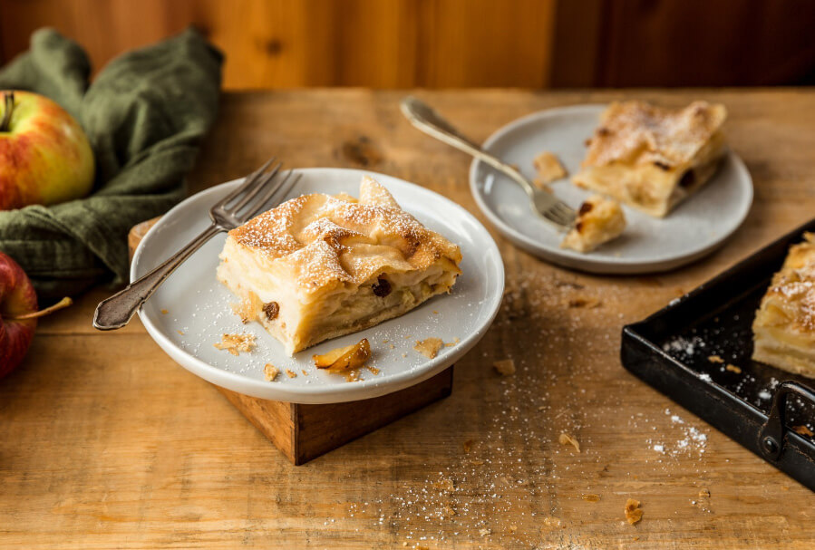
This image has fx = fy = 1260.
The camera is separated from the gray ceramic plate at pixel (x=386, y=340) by 0.647 m.
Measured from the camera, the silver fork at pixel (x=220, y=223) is 0.704 m away.
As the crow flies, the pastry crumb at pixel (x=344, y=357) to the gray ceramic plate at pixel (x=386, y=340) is 0.033 m.
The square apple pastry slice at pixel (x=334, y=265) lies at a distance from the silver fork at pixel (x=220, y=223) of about 0.099 m.
